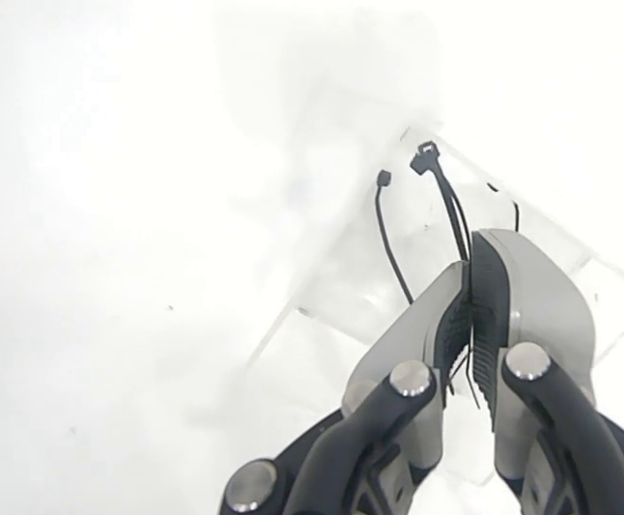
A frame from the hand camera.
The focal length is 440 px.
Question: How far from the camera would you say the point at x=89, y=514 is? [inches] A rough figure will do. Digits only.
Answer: 10

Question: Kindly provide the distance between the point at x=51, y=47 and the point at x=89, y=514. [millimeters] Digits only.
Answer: 198

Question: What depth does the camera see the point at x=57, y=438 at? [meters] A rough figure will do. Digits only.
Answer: 0.23

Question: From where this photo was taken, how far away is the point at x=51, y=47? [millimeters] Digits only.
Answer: 162

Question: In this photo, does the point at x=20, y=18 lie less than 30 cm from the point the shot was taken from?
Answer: Yes

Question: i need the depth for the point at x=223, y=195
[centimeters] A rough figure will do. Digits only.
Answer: 17

